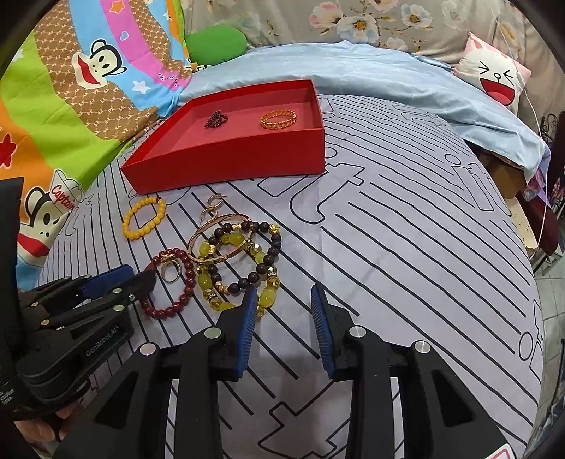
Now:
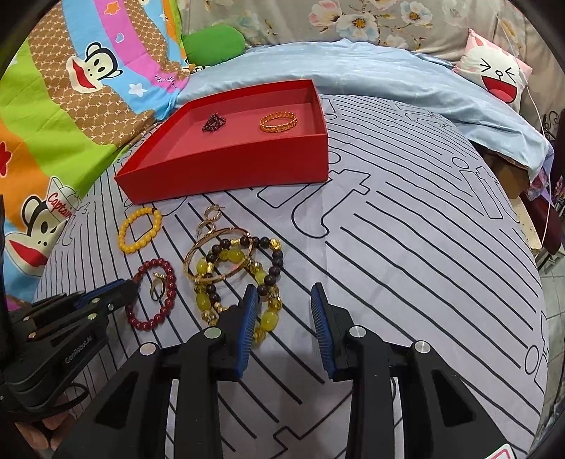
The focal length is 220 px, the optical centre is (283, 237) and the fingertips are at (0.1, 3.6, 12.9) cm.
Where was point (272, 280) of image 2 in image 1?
[271, 260]
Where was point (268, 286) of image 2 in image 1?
[267, 265]
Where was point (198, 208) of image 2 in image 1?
[201, 197]
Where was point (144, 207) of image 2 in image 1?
[149, 197]
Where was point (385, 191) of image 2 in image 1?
[378, 182]
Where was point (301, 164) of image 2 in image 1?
[299, 157]
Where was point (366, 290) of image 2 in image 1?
[359, 271]
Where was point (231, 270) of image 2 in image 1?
[232, 251]
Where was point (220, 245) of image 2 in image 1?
[222, 229]
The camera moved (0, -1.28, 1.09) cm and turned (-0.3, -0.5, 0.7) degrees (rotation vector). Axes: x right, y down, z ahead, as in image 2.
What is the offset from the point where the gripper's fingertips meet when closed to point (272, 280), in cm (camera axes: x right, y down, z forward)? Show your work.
Same point in image 1: (271, 260)
Lens distortion: small
Without the rotation = (271, 260) rotated by (0.3, 0.5, -0.7) degrees = (273, 259)
Shift in y = 259 - 280 = -21 px
Pixels from centre = 259 - 237 = 22 px
Depth = (focal length * move down - pixels from centre * move ahead) / shift = (220 * (-1.28) - 22 * 1.09) / (-21) = (-281.6 - 23.98) / (-21) = -305.58 / (-21) = 14.6 cm
Right of the camera = (x - centre x) * depth / focal length = (272 - 283) * 14.6 / 220 = -0.7 cm
Down from the camera = (y - centre y) * depth / focal length = (280 - 237) * 14.6 / 220 = 2.9 cm
Offset = (right, down, depth) - fingertips = (-0.7, 2.9, 14.6) - (0.1, 3.6, 12.9) = (-0.8, -0.7, 1.7) cm
Between the fingers? no
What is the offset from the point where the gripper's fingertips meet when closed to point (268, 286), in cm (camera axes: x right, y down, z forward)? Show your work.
Same point in image 1: (267, 265)
Lens distortion: small
Without the rotation = (267, 265) rotated by (0.3, 0.5, -0.7) degrees = (269, 264)
Shift in y = 264 - 286 = -22 px
Pixels from centre = 264 - 237 = 27 px
Depth = (focal length * move down - pixels from centre * move ahead) / shift = (220 * (-1.28) - 27 * 1.09) / (-22) = (-281.6 - 29.43) / (-22) = -311.03 / (-22) = 14.1 cm
Right of the camera = (x - centre x) * depth / focal length = (268 - 283) * 14.1 / 220 = -1.0 cm
Down from the camera = (y - centre y) * depth / focal length = (286 - 237) * 14.1 / 220 = 3.1 cm
Offset = (right, down, depth) - fingertips = (-1.0, 3.1, 14.1) - (0.1, 3.6, 12.9) = (-1.1, -0.5, 1.2) cm
Between the fingers? maybe
